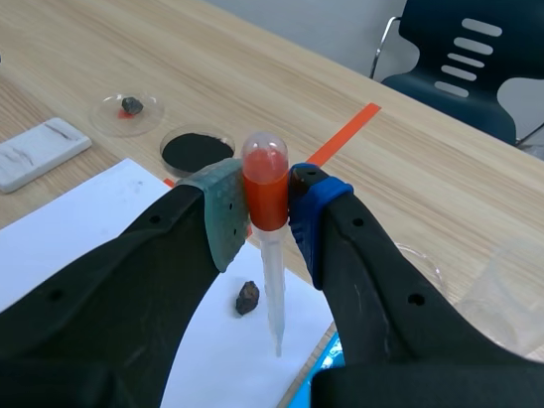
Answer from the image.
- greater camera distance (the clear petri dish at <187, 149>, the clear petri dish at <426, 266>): clear petri dish at <187, 149>
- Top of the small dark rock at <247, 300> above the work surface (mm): 20
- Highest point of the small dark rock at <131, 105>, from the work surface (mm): 16
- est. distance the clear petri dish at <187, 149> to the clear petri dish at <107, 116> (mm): 123
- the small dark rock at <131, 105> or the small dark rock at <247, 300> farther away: small dark rock at <131, 105>
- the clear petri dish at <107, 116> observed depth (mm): 504
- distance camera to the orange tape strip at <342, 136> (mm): 548
